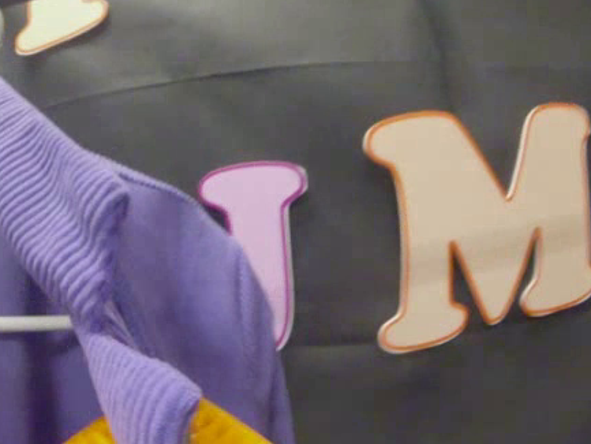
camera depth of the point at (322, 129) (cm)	49
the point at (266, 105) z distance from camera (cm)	50
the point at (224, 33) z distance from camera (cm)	50
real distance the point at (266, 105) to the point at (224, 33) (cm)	13
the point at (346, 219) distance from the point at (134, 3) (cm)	43
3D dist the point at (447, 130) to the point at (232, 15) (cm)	31
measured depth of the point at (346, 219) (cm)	49
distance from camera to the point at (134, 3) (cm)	51
